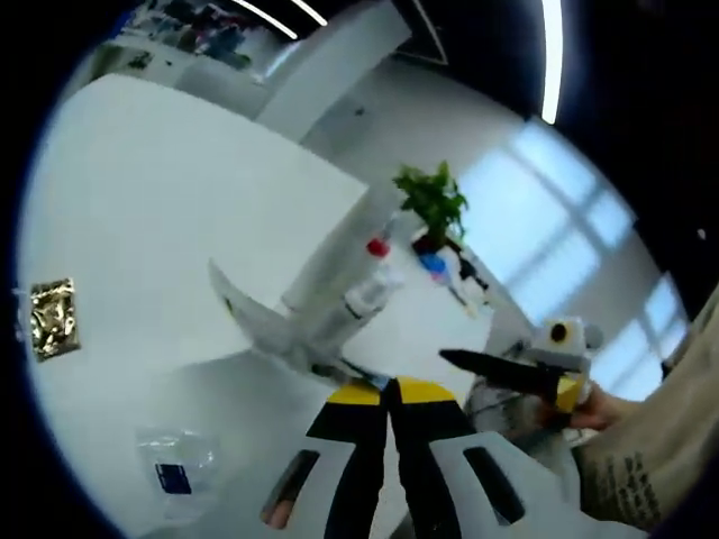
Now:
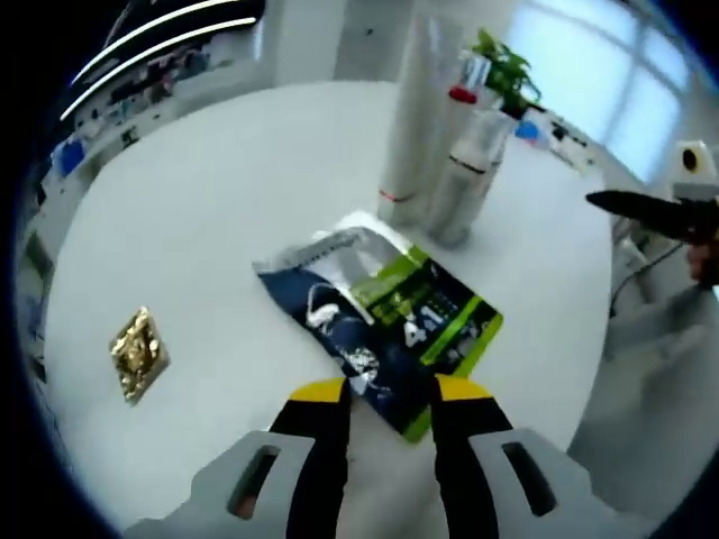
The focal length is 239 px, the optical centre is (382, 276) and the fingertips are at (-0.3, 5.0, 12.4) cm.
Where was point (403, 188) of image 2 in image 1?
[300, 303]
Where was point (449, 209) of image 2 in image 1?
[326, 332]
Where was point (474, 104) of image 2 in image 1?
[383, 258]
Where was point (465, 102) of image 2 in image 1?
[376, 255]
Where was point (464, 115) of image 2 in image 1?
[370, 264]
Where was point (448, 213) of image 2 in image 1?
[325, 334]
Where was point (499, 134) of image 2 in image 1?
[384, 292]
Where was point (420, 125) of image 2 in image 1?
[333, 264]
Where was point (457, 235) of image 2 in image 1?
[330, 347]
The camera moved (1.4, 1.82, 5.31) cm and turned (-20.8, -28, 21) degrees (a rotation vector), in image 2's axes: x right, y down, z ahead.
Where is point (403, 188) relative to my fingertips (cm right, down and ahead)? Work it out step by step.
In image 1: (300, 303)
Lens distortion: too large to triangulate
Depth by eye ≈ 18.1 cm
Right of the camera ≈ 1.7 cm
Down from the camera ≈ -7.1 cm
From the fingertips = (right, down, depth) - fingertips = (1.7, -7.1, 18.1) - (-0.3, 5.0, 12.4) = (2.0, -12.1, 5.7) cm
Would closing now pinch that exact spot? no
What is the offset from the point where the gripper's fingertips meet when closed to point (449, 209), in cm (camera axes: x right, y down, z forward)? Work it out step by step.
In image 1: (326, 332)
Lens distortion: too large to triangulate
Depth by eye ≈ 17.7 cm
Right of the camera ≈ 5.3 cm
Down from the camera ≈ -5.3 cm
From the fingertips = (right, down, depth) - fingertips = (5.3, -5.3, 17.7) - (-0.3, 5.0, 12.4) = (5.6, -10.3, 5.3) cm
Would closing now pinch that exact spot? no
